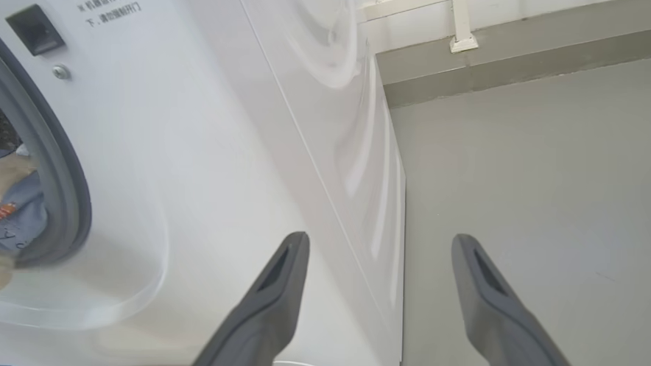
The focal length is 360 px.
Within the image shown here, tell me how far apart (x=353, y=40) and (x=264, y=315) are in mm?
380

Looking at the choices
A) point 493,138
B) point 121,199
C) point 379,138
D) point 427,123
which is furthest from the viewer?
point 427,123

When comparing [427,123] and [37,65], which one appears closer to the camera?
[37,65]

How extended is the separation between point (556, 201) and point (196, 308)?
1.637ft

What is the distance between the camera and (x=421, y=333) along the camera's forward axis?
0.44 metres

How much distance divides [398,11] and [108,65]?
73.2 cm

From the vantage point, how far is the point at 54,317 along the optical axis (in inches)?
15.44

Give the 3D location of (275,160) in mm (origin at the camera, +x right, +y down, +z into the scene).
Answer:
(-26, -12, 198)

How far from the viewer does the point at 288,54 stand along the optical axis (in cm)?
23.0

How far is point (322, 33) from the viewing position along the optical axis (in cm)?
30.3

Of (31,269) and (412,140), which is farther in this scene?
(412,140)

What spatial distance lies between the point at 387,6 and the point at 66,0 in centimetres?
73.0

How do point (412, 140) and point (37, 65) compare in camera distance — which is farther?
point (412, 140)

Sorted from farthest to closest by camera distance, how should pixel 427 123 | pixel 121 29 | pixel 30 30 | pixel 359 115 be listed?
pixel 427 123
pixel 359 115
pixel 30 30
pixel 121 29

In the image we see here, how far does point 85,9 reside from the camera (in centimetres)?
15.5

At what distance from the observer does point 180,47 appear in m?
0.16

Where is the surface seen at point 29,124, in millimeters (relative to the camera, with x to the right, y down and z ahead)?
(-175, -35, 230)

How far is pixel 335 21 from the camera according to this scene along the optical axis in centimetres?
34.3

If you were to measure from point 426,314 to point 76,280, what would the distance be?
38.4cm

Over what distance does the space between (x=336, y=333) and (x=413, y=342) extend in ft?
0.61

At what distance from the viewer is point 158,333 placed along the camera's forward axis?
35.3cm

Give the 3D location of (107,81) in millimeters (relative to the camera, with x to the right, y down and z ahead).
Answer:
(-99, -47, 176)

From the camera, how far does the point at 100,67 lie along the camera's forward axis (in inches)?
6.77
